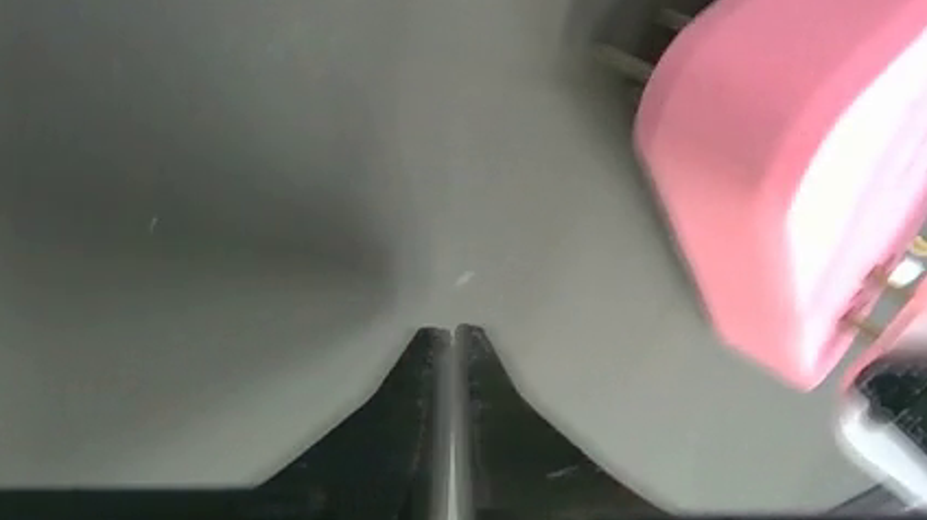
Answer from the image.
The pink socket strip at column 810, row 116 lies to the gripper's right.
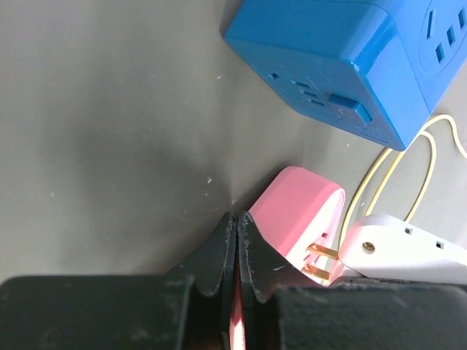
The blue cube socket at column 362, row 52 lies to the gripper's right.
